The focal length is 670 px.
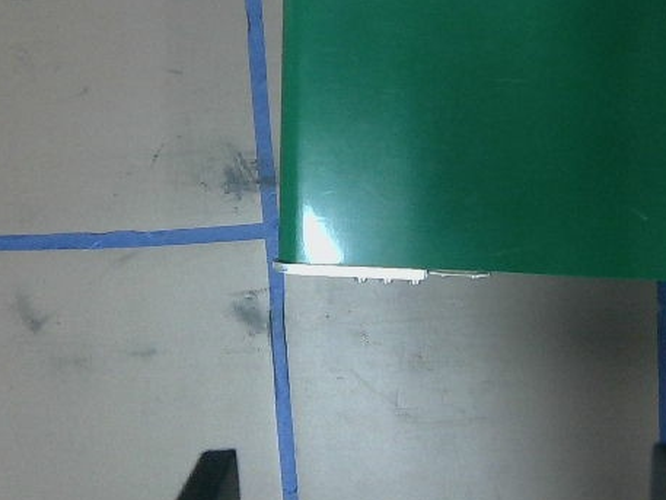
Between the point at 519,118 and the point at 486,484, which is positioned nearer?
the point at 519,118

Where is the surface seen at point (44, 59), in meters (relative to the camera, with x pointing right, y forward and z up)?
(-0.184, 0.441, 0.122)

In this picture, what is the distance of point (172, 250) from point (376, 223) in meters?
0.16

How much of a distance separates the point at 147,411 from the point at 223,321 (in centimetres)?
8.1

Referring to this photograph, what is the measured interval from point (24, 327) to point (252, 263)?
6.38 inches

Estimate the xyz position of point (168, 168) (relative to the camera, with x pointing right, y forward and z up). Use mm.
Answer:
(-105, 438, 52)

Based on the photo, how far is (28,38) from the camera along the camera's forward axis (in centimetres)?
44.1

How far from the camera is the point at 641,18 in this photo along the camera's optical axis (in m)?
0.32

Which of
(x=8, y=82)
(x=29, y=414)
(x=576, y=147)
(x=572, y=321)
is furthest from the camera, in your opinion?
(x=29, y=414)

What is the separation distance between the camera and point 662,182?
0.33 metres

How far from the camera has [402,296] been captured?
42.6 centimetres

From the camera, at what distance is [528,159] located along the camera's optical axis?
0.34 meters

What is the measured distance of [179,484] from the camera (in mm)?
468

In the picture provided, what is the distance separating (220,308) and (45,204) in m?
0.13

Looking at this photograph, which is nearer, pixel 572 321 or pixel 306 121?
pixel 306 121

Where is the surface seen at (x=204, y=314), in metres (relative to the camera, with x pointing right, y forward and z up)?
(-0.083, 0.448, -0.041)

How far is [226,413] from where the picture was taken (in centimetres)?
45.6

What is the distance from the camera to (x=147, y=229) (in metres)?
0.45

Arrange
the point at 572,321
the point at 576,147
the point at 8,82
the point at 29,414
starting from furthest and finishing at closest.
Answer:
the point at 29,414 → the point at 8,82 → the point at 572,321 → the point at 576,147

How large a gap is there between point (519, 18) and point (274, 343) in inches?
9.78

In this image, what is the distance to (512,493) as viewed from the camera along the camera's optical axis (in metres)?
0.43

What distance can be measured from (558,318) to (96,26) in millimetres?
344

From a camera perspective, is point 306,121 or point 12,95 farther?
point 12,95
